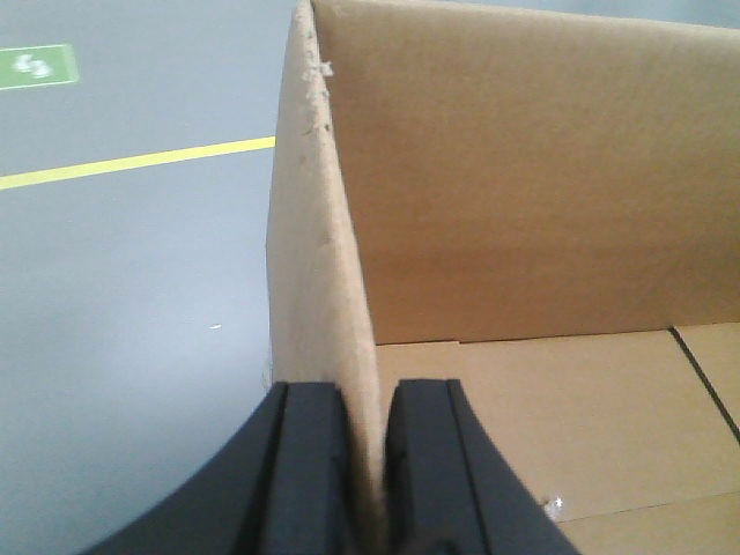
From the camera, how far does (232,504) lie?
0.246 feet

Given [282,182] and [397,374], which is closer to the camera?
[282,182]

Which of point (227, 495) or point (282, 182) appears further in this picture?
point (282, 182)

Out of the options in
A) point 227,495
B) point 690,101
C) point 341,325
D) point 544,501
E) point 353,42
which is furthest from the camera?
point 544,501

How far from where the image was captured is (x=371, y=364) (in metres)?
0.100

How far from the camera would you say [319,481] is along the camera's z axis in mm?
81

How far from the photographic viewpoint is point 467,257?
322 millimetres

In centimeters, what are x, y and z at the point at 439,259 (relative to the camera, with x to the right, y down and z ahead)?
(4.7, 0.5, 32.0)

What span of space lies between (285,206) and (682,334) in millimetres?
346

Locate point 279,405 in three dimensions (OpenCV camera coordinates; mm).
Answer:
(-13, 26, 98)

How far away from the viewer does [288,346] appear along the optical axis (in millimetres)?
192

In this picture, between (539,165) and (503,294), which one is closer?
(539,165)

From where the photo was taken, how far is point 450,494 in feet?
0.257

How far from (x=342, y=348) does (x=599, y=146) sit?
218mm

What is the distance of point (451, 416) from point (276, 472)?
0.030 m

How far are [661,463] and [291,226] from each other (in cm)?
30.9

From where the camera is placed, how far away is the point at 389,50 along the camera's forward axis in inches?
8.35

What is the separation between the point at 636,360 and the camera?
0.402 meters

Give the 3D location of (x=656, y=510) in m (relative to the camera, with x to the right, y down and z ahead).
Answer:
(0.176, 0.152, 0.336)

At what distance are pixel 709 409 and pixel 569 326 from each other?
113 millimetres

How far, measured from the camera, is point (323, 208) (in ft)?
0.430

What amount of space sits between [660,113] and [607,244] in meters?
0.092

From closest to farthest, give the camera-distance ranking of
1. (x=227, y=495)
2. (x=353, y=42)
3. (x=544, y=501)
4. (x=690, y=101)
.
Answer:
(x=227, y=495) < (x=353, y=42) < (x=690, y=101) < (x=544, y=501)
